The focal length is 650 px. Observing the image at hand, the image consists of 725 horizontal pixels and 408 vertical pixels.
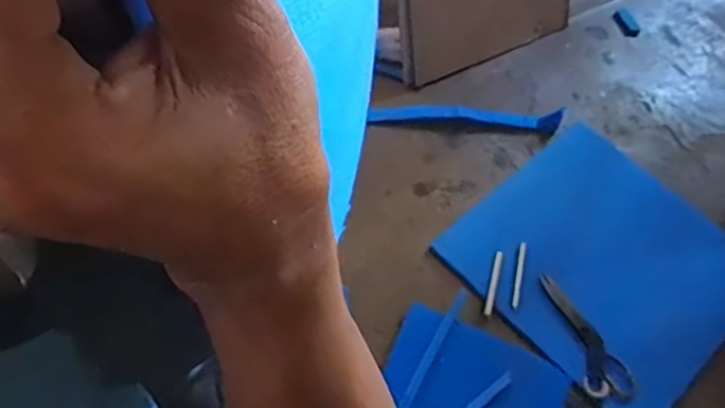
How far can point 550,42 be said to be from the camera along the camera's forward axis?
1389 millimetres

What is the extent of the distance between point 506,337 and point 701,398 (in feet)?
1.109

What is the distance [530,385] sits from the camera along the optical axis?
976mm

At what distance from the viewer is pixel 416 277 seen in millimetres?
1090

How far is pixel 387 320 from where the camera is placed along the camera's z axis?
1.021 m

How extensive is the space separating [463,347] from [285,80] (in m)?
0.887

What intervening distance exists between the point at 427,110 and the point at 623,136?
0.394 m

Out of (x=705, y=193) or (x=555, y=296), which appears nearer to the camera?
(x=555, y=296)

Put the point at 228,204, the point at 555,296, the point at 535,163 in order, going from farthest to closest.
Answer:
the point at 535,163
the point at 555,296
the point at 228,204

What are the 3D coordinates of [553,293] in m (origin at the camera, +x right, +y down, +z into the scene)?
(0.312, 0.145, 1.061)

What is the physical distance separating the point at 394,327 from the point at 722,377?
54.5 cm

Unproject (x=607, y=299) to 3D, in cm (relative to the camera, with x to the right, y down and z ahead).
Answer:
(40.6, 15.8, 107.6)

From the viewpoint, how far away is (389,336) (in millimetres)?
1004

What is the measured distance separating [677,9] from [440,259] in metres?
0.937

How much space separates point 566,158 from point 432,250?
1.166 ft

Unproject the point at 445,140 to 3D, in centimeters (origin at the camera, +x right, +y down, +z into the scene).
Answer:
(15.6, -11.9, 122.7)

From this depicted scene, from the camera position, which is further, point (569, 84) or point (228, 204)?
point (569, 84)

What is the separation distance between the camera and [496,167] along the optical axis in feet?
3.983

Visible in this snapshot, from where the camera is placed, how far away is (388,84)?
50.83 inches

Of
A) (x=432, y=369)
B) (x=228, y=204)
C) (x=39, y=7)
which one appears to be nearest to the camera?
(x=39, y=7)

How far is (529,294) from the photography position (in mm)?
1056

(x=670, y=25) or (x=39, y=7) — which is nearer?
(x=39, y=7)

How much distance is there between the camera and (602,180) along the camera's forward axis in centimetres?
120.4
